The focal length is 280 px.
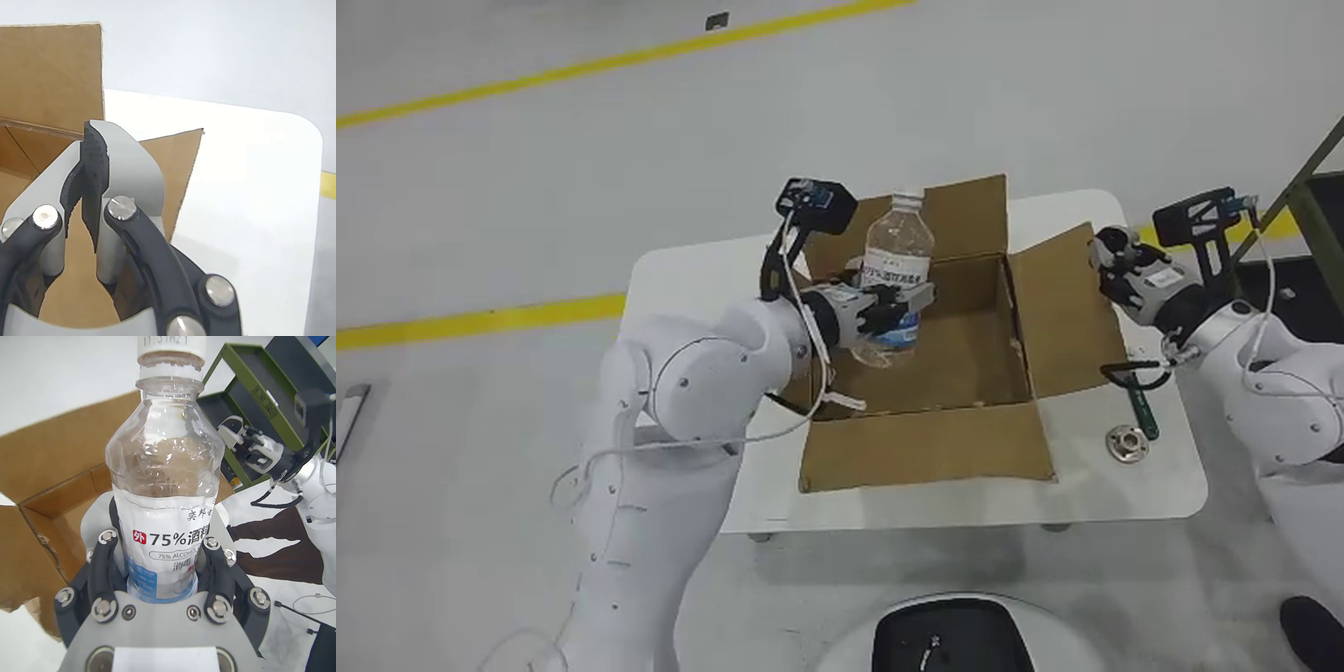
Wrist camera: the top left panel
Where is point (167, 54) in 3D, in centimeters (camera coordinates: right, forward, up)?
(-0.3, 155.3, 61.7)

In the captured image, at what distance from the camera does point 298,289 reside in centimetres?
37.9

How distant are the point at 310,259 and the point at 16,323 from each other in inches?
15.71

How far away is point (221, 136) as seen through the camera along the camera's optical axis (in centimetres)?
49.2

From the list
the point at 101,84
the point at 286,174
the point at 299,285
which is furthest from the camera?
the point at 286,174

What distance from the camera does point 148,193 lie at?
3.95 inches

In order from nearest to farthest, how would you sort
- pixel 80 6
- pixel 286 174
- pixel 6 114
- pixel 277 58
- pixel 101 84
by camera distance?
pixel 101 84 → pixel 6 114 → pixel 286 174 → pixel 277 58 → pixel 80 6

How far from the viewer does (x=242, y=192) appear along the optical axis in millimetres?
442

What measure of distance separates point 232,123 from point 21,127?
339mm

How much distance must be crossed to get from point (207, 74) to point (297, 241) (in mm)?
1184

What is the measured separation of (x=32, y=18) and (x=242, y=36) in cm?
152.3

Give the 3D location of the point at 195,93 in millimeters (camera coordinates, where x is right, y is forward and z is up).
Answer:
(124, 1397, 353)

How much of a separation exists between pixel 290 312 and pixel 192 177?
0.659ft

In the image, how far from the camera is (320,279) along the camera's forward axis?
3.110ft

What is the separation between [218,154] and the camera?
1.557ft

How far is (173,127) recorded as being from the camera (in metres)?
0.507

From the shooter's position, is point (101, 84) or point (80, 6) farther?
point (80, 6)

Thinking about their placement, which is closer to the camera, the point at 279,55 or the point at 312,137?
the point at 312,137

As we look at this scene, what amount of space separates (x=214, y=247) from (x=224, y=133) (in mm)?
187

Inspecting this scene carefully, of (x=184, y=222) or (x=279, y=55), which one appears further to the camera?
(x=279, y=55)

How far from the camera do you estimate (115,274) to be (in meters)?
0.097

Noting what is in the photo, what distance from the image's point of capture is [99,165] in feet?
0.343

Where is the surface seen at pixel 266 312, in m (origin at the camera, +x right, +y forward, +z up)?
(0.110, 0.367, -0.165)
